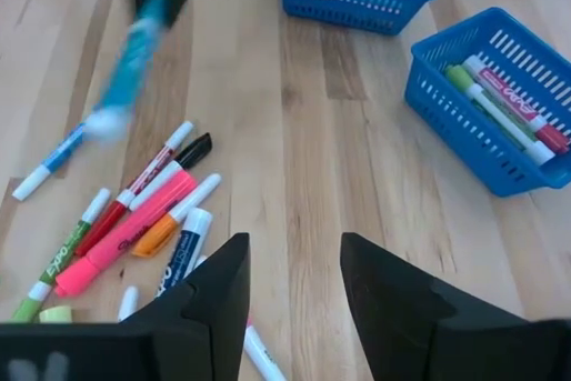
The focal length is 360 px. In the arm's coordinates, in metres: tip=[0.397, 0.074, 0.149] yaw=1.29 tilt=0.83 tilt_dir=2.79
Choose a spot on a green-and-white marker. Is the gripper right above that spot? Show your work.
Green-and-white marker: pixel (31, 303)
Going straight down, the gripper lands at: (259, 312)
Offset right in the picture ≈ -0.152 m
Offset up in the picture ≈ 0.002 m
Picture right, in the arm's axes = (cos(yaw), sin(yaw)) = (cos(1.29), sin(1.29)) = (0.277, 0.961)
Picture up, in the arm's axes = (-sin(yaw), cos(yaw)) = (-0.961, 0.277)
Move = offset right · picture right + offset up · picture up = -0.152 · (0.277, 0.961) + 0.002 · (-0.961, 0.277) = (-0.044, -0.146) m
Target = tip + move = (0.397, 0.074) + (-0.044, -0.146) = (0.353, -0.072) m
Length of the move = √((-0.044)² + (-0.146)²) = 0.152 m
Lined up (within 0.02 m)? 0.152 ≥ 0.02, so no
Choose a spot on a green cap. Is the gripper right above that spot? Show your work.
Green cap: pixel (463, 80)
Going straight down, the gripper lands at: (259, 312)
Offset right in the picture ≈ 0.197 m
Offset up in the picture ≈ 0.212 m
Picture right, in the arm's axes = (cos(yaw), sin(yaw)) = (cos(1.29), sin(1.29)) = (0.277, 0.961)
Picture up, in the arm's axes = (-sin(yaw), cos(yaw)) = (-0.961, 0.277)
Move = offset right · picture right + offset up · picture up = 0.197 · (0.277, 0.961) + 0.212 · (-0.961, 0.277) = (-0.149, 0.248) m
Target = tip + move = (0.397, 0.074) + (-0.149, 0.248) = (0.248, 0.322) m
Length of the move = √((-0.149)² + 0.248²) = 0.289 m
Lined up (within 0.02 m)? 0.289 ≥ 0.02, so no
